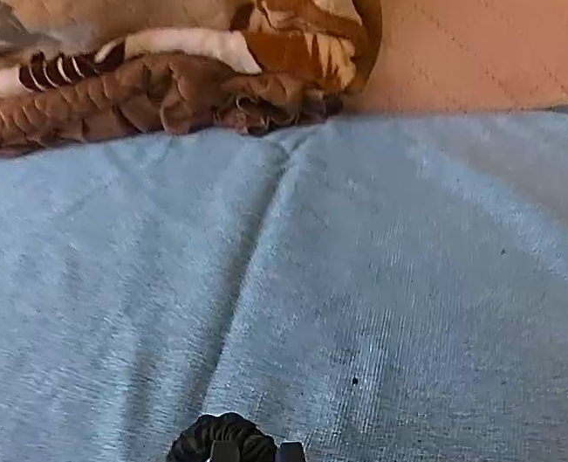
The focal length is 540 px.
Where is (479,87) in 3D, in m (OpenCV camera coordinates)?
(0.138, -0.105, 0.355)

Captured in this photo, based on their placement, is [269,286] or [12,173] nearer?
[269,286]

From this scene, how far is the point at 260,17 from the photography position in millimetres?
347

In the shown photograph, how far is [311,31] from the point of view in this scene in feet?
1.105

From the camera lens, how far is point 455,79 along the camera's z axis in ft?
1.168

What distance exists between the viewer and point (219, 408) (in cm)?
18.3

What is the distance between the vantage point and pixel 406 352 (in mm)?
192

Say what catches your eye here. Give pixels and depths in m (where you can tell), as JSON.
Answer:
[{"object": "black braided bracelet", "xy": [209, 435]}, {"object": "blue cloth", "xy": [431, 282], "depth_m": 0.219}]

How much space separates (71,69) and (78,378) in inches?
9.66

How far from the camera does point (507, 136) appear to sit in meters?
0.311

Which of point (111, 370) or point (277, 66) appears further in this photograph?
point (277, 66)

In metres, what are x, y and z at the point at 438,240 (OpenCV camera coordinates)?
(0.071, 0.003, 0.239)

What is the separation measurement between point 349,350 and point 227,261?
0.077 m

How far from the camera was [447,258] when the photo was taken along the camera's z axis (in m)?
0.229

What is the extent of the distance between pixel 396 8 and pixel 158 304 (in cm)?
25.3

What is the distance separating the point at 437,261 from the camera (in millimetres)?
228

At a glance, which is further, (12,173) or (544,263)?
(12,173)
